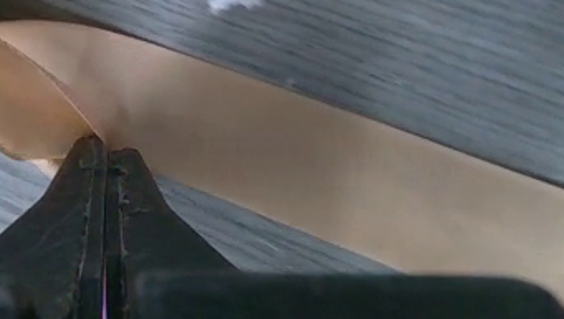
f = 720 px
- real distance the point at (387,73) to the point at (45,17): 7.2 centimeters
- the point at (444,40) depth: 13.6 centimeters
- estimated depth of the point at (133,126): 14.8 centimeters
